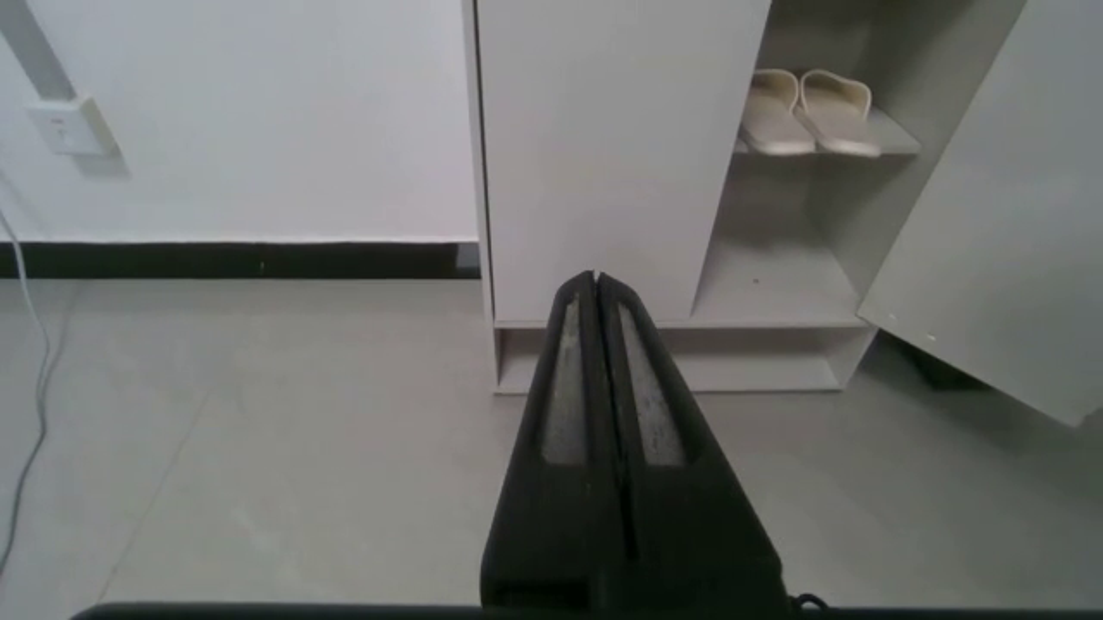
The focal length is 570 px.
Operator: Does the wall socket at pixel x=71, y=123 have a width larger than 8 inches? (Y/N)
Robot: N.
